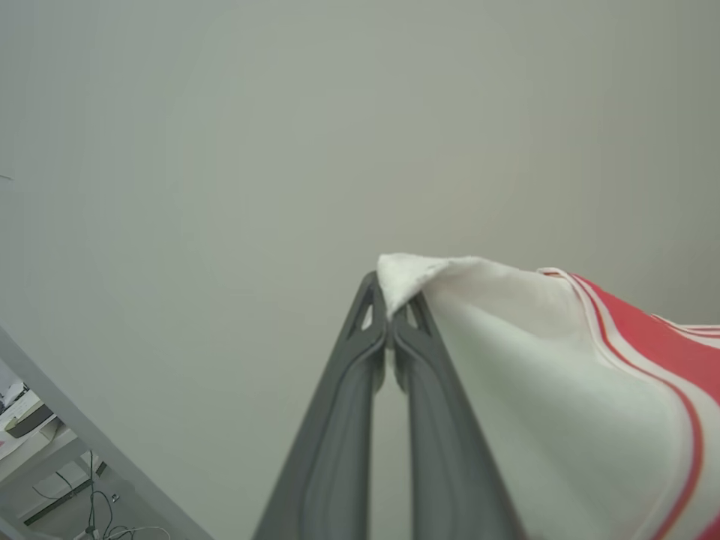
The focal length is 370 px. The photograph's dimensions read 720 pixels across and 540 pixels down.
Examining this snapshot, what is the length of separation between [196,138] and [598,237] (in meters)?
0.54

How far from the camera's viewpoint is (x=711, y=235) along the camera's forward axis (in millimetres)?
520

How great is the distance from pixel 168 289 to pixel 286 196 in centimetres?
18.5

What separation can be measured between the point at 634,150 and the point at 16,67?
743mm

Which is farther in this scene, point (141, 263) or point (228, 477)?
point (228, 477)

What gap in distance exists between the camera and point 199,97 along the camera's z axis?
0.41m

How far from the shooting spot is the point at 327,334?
0.49 metres

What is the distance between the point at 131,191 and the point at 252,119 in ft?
0.54

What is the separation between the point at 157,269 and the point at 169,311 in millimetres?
54

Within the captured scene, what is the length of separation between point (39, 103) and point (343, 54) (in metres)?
0.34

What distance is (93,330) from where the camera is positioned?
0.45m

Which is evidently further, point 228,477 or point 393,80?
point 228,477

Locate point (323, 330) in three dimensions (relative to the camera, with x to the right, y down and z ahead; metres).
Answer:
(-0.047, 0.079, 0.485)

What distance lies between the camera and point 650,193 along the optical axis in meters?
0.49

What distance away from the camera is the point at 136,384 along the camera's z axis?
468mm

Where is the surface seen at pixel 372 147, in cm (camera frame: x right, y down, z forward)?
(1.5, -14.9, 43.9)

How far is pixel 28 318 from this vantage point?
0.44 metres

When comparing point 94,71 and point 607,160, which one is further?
point 607,160

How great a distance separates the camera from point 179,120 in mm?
412

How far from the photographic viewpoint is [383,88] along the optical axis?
0.42m

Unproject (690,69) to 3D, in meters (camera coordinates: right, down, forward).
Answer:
(0.450, -0.273, 0.453)
